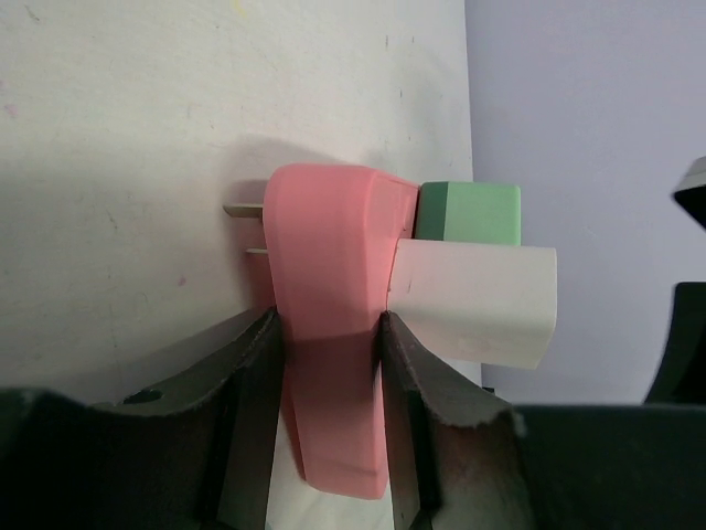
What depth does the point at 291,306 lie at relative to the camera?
0.427 feet

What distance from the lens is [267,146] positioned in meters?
0.159

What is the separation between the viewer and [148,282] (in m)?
0.112

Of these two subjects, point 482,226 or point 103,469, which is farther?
point 482,226

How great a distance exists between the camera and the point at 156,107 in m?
0.115

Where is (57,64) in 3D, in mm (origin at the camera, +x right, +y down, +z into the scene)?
(-63, -44, 92)

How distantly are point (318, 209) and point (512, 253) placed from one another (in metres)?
0.072

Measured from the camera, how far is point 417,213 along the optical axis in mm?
191

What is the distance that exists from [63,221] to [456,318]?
113mm

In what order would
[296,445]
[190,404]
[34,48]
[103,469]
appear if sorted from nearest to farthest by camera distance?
[103,469] → [190,404] → [34,48] → [296,445]

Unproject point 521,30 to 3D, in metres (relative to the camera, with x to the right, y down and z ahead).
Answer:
(0.222, -0.311, 0.559)

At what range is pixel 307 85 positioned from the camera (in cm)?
18.5

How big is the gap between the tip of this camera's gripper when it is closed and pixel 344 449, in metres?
0.051

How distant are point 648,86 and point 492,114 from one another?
181 millimetres

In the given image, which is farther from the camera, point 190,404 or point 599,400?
point 599,400

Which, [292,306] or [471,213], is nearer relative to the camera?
[292,306]

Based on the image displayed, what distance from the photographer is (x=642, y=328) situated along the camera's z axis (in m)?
0.562

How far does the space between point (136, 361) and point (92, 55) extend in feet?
0.241

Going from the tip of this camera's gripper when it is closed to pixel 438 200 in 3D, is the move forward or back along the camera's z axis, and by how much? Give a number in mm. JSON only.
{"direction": "forward", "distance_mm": 36}

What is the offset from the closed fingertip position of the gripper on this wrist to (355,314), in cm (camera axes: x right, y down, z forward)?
(0.7, -0.4, -2.2)

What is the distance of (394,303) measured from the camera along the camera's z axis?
14.8 cm

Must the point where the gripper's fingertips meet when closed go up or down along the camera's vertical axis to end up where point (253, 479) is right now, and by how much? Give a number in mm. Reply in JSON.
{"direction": "down", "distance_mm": 29}

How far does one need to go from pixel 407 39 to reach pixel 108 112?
268 mm

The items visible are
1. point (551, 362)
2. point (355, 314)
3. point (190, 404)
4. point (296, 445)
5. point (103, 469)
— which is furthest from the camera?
point (551, 362)

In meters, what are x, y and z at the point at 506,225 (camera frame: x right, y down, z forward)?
(0.063, -0.017, 0.175)

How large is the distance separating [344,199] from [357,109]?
13.7cm

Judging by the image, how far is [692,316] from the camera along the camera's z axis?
0.195m
